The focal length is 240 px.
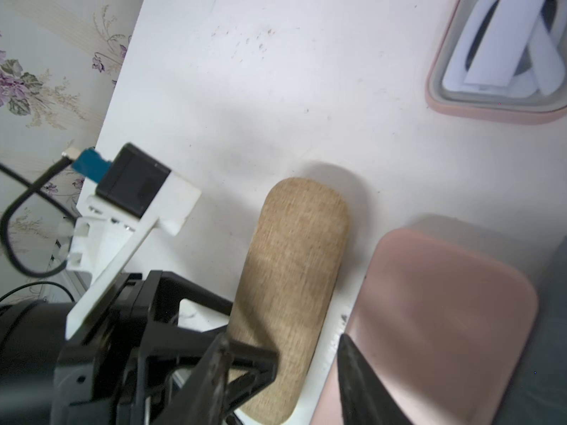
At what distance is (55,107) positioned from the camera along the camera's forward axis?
0.374 metres

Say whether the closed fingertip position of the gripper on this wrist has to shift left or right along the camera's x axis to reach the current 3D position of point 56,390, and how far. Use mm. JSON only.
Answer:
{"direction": "left", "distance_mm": 85}

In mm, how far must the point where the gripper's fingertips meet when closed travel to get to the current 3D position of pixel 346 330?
57

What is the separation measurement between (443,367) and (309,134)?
160 mm

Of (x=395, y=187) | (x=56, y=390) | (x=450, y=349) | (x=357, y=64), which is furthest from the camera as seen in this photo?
(x=357, y=64)

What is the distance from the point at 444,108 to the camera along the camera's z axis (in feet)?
0.491

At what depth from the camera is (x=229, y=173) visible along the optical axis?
23.4cm

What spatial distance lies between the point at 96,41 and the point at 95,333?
1.575 ft

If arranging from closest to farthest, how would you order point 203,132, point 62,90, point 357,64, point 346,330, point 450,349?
point 450,349, point 346,330, point 357,64, point 203,132, point 62,90

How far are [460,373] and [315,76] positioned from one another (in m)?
0.202

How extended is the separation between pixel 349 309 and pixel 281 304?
50 mm

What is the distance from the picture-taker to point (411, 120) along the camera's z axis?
16.0cm

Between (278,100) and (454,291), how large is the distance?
0.603 feet

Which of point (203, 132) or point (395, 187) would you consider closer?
point (395, 187)

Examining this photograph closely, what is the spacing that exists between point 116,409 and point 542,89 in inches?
9.66

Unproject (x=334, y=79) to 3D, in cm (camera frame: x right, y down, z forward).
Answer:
(4.0, -9.9, 19.0)

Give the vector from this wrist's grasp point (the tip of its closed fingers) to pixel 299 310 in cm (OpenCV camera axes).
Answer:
(1.2, 0.5, 5.0)

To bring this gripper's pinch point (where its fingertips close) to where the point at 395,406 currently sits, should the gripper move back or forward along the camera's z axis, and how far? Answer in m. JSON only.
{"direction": "back", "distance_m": 0.032}

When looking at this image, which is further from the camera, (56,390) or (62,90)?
(62,90)

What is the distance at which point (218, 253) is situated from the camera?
0.228 metres

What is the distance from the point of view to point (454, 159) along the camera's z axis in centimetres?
14.6

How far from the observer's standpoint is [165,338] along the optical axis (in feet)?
0.372

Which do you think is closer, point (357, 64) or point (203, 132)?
point (357, 64)

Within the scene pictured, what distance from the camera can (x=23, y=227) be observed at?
0.388 metres

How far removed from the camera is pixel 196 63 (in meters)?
0.285

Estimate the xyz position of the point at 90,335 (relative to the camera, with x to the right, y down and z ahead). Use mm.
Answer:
(-85, 50, 101)

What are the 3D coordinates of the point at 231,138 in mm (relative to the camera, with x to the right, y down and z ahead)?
(-53, -70, 239)
